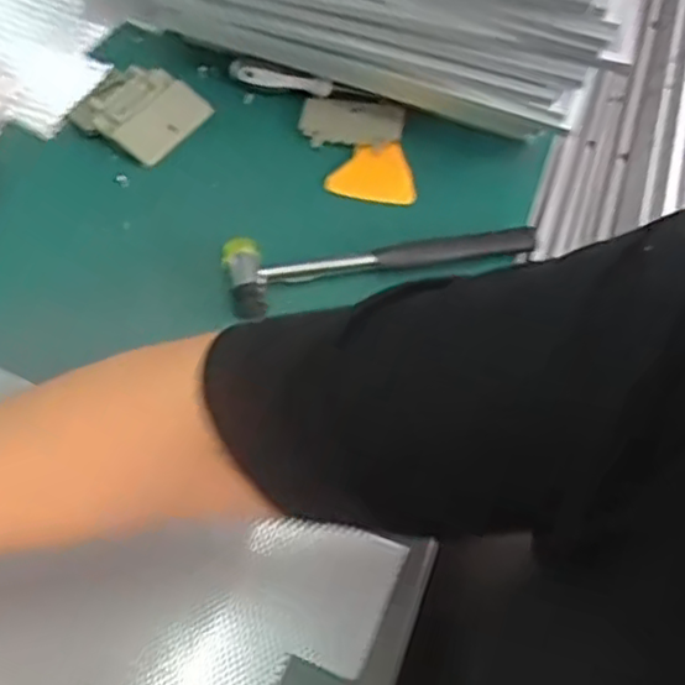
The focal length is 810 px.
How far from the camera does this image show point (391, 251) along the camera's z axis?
0.630 meters

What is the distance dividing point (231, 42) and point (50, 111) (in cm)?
16.9

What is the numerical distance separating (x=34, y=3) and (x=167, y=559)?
1.795 feet

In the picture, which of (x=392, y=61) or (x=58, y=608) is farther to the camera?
(x=392, y=61)

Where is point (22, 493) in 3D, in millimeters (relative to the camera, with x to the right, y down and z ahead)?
(-149, 71, 374)

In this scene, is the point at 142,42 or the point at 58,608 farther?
the point at 142,42

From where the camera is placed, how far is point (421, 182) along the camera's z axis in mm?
694

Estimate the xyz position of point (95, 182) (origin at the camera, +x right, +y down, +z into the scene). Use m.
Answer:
(-0.203, -0.132, 0.663)

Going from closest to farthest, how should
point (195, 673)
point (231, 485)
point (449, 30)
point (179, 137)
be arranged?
point (231, 485)
point (195, 673)
point (449, 30)
point (179, 137)

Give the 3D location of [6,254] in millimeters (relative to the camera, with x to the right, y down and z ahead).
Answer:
(-257, -68, 615)

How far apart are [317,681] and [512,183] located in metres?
0.447

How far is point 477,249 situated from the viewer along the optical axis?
0.641 metres

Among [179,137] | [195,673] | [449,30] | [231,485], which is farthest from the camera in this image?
[179,137]

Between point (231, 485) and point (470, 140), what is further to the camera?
point (470, 140)

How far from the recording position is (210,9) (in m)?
0.669

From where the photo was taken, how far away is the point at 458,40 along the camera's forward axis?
2.062ft

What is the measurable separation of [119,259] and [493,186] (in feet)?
1.066

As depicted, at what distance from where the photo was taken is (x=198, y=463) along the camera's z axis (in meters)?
0.359

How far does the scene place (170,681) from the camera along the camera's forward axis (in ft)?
1.520

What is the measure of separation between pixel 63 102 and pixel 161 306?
24.7 centimetres

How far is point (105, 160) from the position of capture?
0.673 m

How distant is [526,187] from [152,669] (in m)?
0.491

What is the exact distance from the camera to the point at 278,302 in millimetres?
596
